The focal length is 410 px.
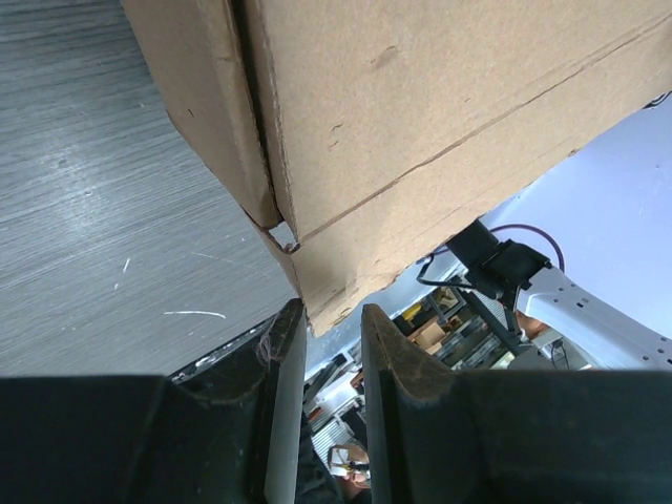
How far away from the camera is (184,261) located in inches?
9.35

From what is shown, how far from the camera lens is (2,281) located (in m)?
0.163

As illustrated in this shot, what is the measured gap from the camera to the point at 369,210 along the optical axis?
11.0 cm

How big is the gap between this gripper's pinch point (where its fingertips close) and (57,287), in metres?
0.130

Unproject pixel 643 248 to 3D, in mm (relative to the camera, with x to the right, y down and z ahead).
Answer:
(545, -10, 723)

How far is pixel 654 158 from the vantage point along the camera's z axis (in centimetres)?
65.1

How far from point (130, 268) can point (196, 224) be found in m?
0.040

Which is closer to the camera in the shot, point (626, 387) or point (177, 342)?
point (626, 387)

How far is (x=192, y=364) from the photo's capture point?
389mm

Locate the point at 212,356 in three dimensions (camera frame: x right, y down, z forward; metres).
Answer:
(-0.122, 0.101, 0.404)

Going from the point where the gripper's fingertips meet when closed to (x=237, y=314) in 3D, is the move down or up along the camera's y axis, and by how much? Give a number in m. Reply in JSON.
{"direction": "down", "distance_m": 0.036}

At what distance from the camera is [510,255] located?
577 mm

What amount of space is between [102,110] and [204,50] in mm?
90

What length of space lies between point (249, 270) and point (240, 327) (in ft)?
0.363

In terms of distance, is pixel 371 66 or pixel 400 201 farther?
pixel 400 201

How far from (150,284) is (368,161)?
184mm

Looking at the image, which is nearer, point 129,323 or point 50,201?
point 50,201

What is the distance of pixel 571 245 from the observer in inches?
32.63

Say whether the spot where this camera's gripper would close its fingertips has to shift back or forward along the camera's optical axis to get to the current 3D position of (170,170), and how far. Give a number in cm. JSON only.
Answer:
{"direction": "forward", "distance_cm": 2.4}

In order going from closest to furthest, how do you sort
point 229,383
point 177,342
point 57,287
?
1. point 229,383
2. point 57,287
3. point 177,342

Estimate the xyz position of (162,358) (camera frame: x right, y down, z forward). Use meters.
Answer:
(-0.141, 0.085, 0.331)

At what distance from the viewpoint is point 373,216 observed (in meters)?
0.114

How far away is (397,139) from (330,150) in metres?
0.019

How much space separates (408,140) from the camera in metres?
0.097

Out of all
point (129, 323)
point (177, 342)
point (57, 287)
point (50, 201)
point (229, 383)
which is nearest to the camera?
point (229, 383)

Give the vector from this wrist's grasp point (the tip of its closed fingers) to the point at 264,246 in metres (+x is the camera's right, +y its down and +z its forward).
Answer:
(-0.048, -0.022, 0.138)

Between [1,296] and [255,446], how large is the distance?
16.4cm
